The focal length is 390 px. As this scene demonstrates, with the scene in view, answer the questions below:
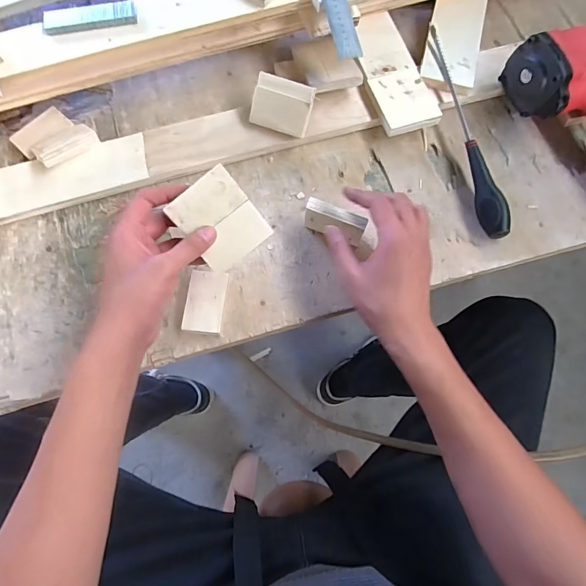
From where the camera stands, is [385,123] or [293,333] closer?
[385,123]

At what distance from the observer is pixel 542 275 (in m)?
1.810

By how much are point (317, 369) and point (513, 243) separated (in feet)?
2.617

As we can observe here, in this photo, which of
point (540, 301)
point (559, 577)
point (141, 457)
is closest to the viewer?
point (559, 577)

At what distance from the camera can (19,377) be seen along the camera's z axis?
0.476 m

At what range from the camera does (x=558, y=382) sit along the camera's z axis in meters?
1.572

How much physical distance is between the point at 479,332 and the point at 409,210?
294 mm

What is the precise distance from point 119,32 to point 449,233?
19.37 inches

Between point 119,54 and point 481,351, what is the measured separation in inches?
25.60

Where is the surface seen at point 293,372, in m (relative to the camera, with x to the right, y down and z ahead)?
(0.001, 0.248, 1.217)

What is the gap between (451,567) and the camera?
17.90 inches

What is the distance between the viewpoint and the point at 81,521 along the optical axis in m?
0.319

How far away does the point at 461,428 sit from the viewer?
0.355m

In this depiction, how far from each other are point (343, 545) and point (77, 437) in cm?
32.3

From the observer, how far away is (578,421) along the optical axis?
4.721 feet

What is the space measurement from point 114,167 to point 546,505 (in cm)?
60.3

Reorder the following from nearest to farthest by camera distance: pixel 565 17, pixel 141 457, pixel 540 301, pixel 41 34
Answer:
pixel 41 34 → pixel 565 17 → pixel 141 457 → pixel 540 301

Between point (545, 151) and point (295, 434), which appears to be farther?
point (295, 434)

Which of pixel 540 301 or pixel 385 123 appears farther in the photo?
pixel 540 301

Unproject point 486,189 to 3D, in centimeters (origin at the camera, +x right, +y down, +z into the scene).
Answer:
(23.8, -12.8, 48.2)

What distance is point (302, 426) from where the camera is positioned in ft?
3.848

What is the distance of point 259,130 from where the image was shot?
52.5 centimetres

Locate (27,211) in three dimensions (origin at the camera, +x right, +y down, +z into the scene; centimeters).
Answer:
(-36.1, -11.1, 53.2)
